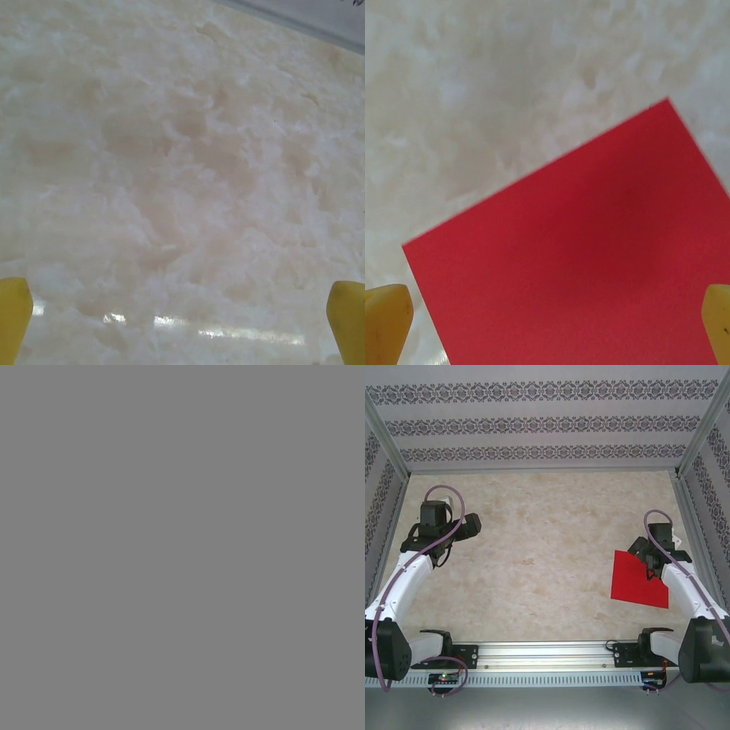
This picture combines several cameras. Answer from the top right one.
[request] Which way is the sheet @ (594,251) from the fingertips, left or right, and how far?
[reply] 2 cm right
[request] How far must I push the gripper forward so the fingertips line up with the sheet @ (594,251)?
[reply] Roughly 7 cm
